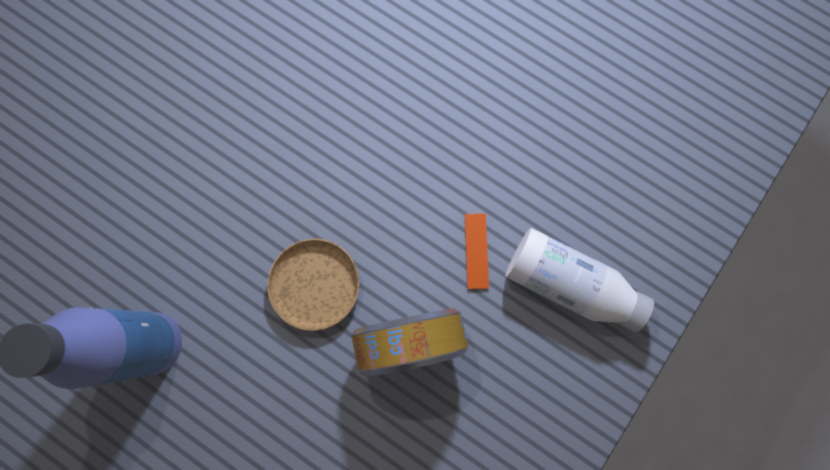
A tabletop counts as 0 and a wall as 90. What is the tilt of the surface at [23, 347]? 0°
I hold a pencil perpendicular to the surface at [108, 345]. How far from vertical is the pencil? 68°
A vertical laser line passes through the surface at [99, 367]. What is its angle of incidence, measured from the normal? 68°
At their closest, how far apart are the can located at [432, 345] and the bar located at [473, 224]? 32 millimeters
